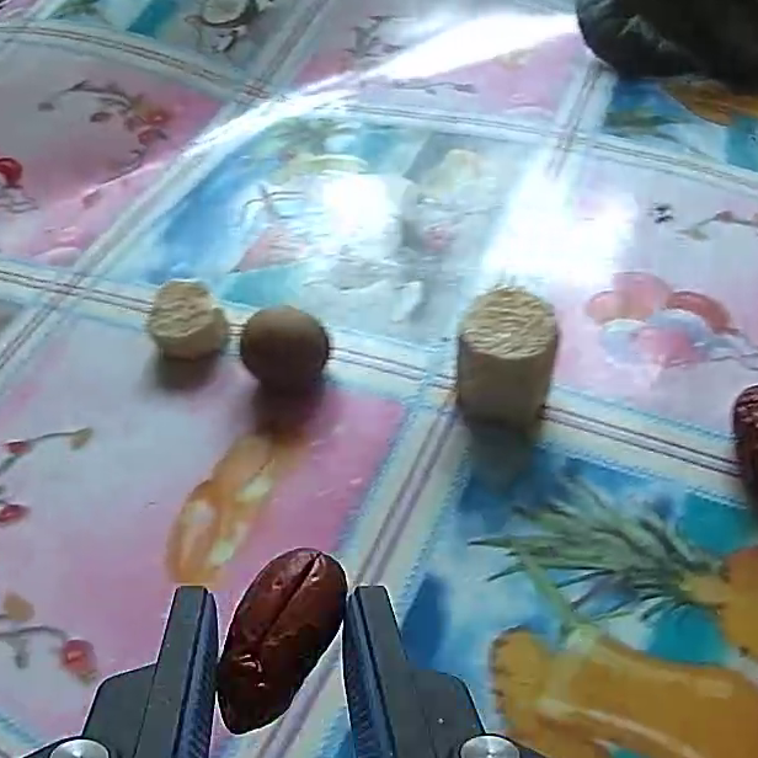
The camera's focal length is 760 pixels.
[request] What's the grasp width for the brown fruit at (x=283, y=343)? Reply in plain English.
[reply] roughly 2.5 cm
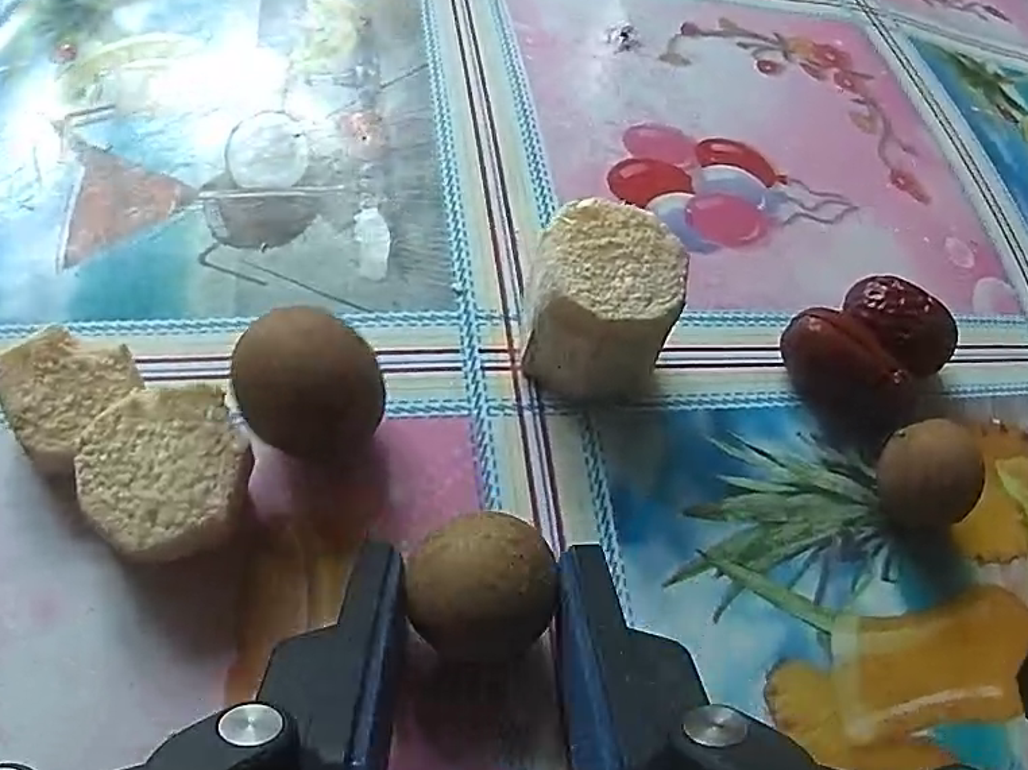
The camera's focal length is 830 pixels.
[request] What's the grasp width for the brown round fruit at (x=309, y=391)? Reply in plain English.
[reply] roughly 2.6 cm
